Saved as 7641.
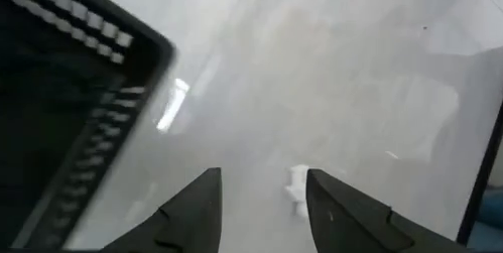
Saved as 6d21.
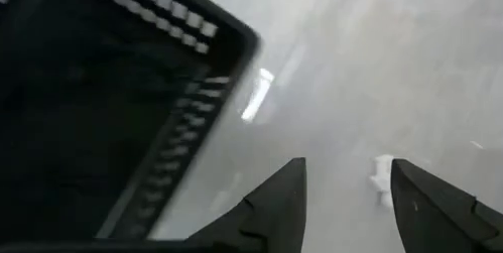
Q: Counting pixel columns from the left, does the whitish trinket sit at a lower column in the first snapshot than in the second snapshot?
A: yes
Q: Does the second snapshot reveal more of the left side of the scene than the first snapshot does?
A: yes
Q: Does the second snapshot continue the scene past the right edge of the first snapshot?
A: no
